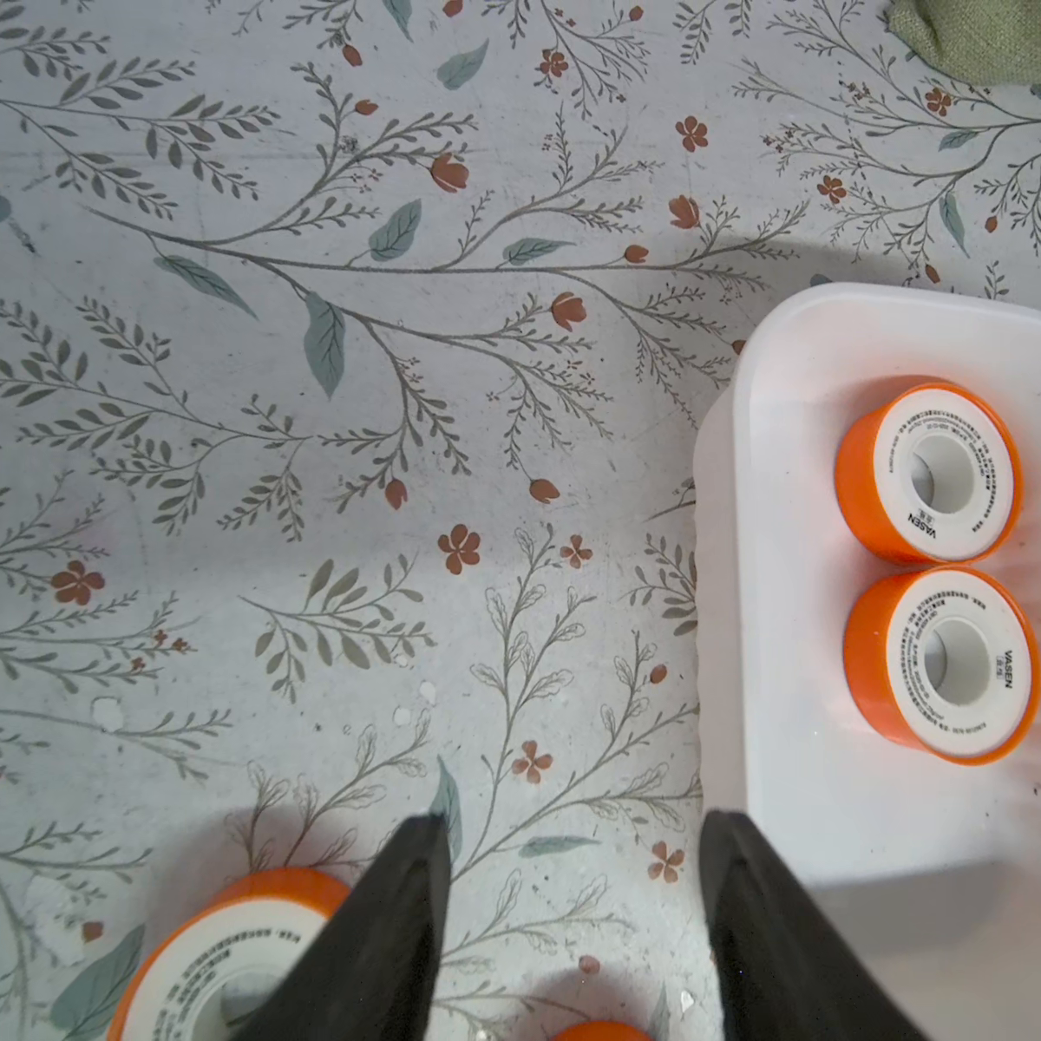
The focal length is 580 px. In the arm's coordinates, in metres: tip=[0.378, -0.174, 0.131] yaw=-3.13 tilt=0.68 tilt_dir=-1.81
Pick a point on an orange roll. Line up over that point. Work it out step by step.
Orange roll: at (928, 479)
Where the gripper would land: (526, 727)
Offset right in the image ≈ 0.167 m
Offset up in the image ≈ 0.092 m
Image right, in the arm's axes = (cos(yaw), sin(yaw)) = (cos(-3.13), sin(-3.13)) = (-1.000, -0.012)
Image up, in the arm's axes = (-sin(yaw), cos(yaw)) = (0.012, -1.000)
Move = offset right × image right + offset up × image up = 0.167 × (-1.000, -0.012) + 0.092 × (0.012, -1.000) = (-0.166, -0.094) m
Target = tip + move = (0.378, -0.174) + (-0.166, -0.094) = (0.212, -0.268) m
Length of the move = √((-0.166)² + (-0.094)²) = 0.191 m
Already lined up (within 0.02 m)? 0.191 ≥ 0.02, so no
